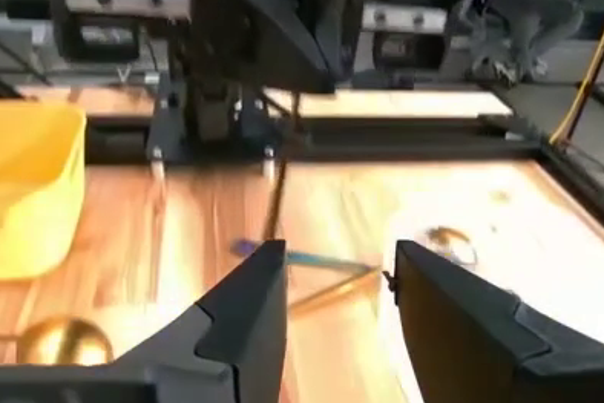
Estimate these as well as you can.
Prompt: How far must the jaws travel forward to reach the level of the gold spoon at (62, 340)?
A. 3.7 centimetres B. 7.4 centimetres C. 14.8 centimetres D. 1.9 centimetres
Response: C

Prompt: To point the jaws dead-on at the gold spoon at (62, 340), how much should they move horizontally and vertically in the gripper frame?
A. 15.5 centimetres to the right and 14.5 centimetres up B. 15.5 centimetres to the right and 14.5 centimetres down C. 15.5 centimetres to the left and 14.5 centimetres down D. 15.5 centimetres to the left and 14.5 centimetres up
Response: C

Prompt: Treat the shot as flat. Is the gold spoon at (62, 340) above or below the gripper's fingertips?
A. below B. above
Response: A

